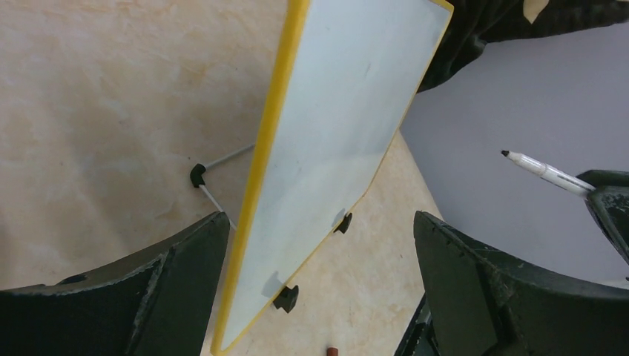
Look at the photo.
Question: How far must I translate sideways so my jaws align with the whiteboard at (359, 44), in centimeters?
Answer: right: 2.1 centimeters

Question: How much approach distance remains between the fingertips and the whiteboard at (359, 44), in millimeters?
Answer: 86 millimeters

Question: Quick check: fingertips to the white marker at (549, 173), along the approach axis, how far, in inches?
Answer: 2.2 inches

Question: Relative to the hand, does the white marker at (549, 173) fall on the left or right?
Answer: right

